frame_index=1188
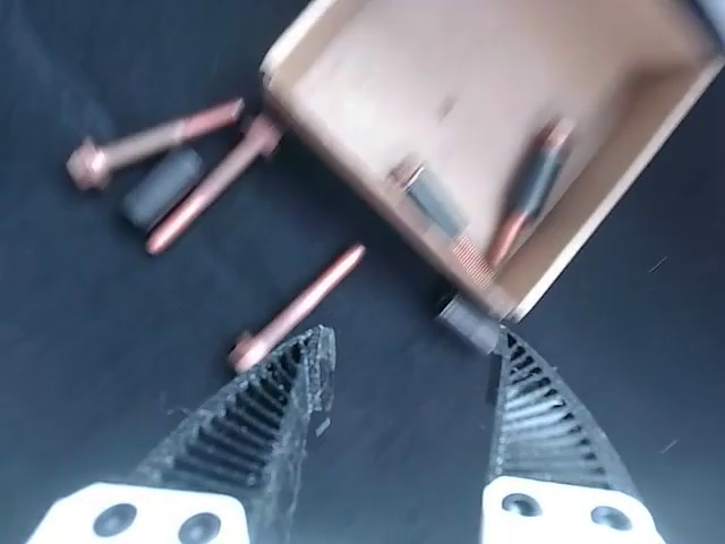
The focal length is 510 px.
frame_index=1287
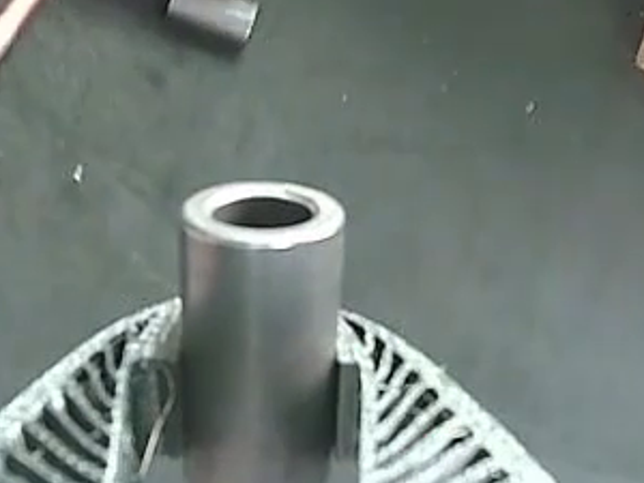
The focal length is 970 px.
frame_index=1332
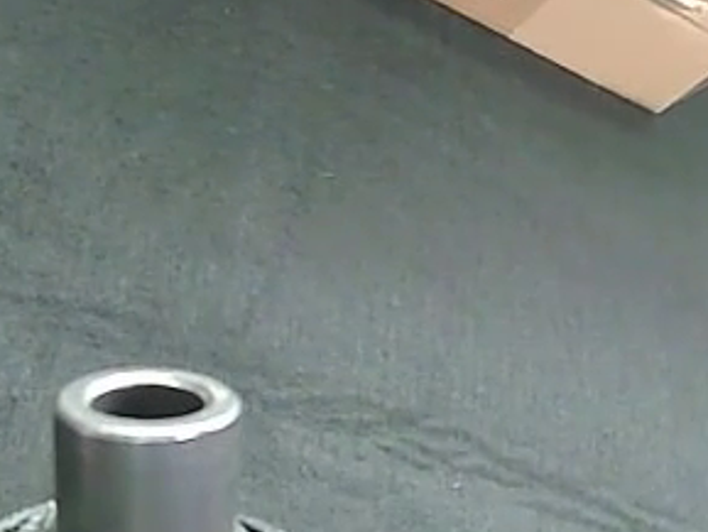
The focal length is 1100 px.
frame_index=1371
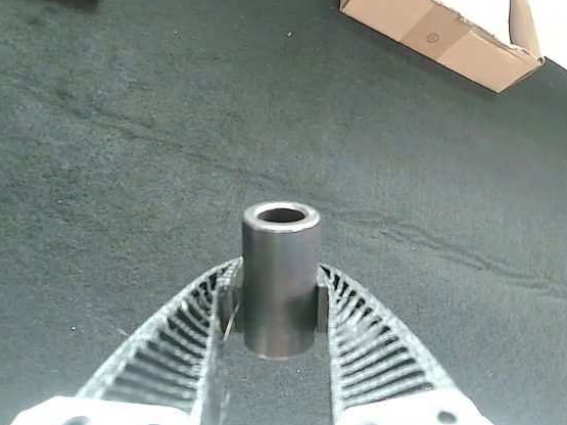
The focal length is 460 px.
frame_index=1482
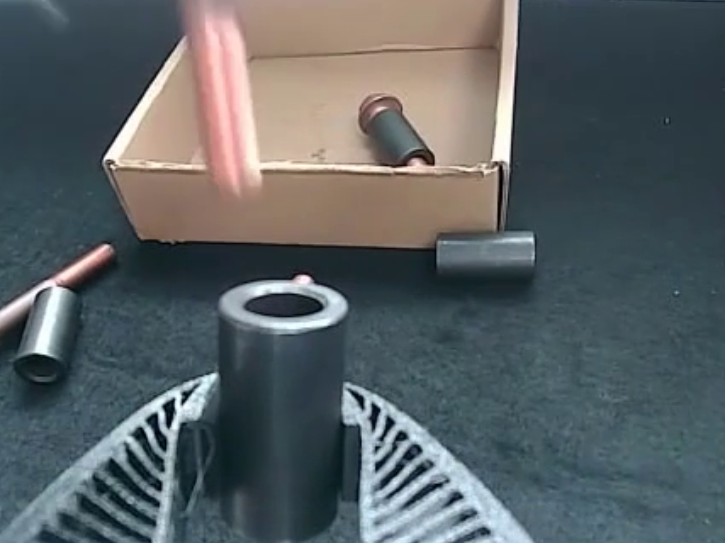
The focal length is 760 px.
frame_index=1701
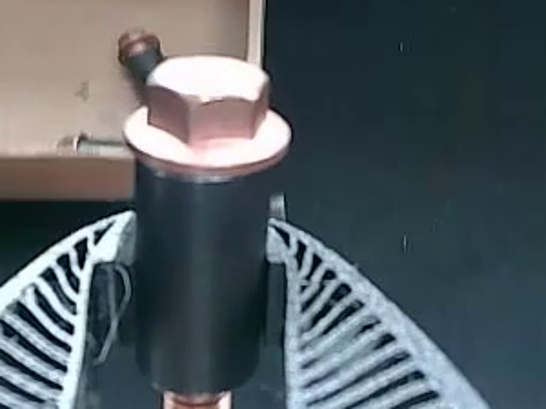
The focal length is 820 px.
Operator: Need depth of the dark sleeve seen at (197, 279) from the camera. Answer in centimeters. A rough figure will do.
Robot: Roughly 12 centimeters.
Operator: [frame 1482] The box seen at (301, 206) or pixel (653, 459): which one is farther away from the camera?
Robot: It would be the box seen at (301, 206).
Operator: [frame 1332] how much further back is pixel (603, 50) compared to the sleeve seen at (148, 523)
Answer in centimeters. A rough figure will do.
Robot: Just about 35 centimeters.
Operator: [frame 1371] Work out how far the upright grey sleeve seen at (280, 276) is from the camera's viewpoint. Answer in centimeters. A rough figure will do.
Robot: It's 12 centimeters away.
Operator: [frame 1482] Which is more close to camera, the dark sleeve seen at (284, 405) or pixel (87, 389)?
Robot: Closer: the dark sleeve seen at (284, 405)
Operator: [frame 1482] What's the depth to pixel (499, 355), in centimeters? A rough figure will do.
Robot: 26 centimeters.
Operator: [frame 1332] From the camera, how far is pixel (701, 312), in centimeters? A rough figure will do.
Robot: I'd estimate 44 centimeters.
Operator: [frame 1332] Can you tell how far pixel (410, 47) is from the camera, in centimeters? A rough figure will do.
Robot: Roughly 42 centimeters.
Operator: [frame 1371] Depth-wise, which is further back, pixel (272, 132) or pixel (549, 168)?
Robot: Pixel (549, 168) is further.
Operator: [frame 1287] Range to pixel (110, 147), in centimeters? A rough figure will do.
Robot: It's 37 centimeters away.
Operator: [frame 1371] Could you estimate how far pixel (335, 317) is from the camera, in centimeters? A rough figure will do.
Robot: It's about 11 centimeters away.
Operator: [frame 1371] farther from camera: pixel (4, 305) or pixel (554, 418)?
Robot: I think pixel (554, 418).
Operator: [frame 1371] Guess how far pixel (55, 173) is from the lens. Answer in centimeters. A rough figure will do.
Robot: It's 23 centimeters away.
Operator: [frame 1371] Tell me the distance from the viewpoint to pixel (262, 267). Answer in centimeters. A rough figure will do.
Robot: I'd estimate 12 centimeters.
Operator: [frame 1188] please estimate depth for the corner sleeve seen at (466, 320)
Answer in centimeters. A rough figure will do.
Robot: Maybe 26 centimeters.
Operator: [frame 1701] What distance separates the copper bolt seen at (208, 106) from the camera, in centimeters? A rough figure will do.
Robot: Roughly 11 centimeters from the viewpoint.
